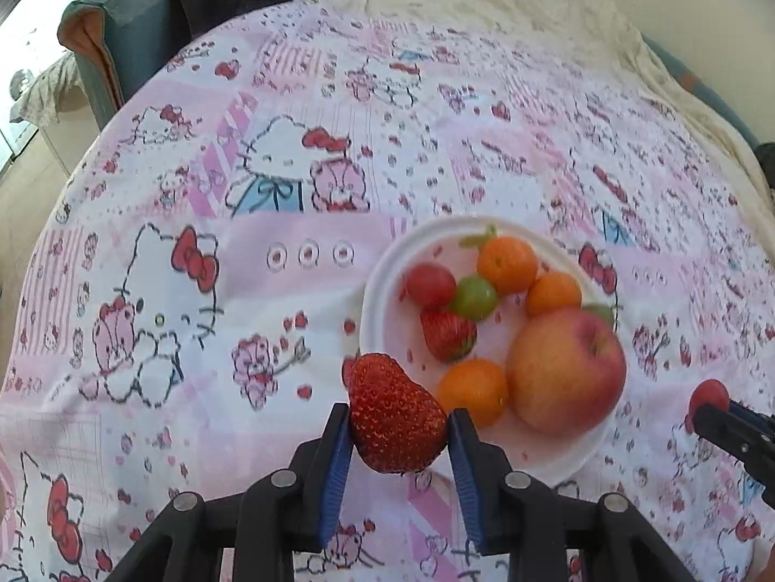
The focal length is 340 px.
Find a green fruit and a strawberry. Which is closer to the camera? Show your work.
Green fruit: pixel (473, 300), depth ≈ 21.4 cm
Strawberry: pixel (398, 423), depth ≈ 10.4 cm
Comparison: 10.4 < 21.4
Answer: strawberry
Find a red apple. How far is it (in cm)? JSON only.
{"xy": [564, 363], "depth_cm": 16.3}
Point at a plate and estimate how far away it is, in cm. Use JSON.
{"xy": [389, 314], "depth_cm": 20.8}
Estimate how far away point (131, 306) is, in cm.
17.1
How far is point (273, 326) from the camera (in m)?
0.198
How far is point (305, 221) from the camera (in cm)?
21.6
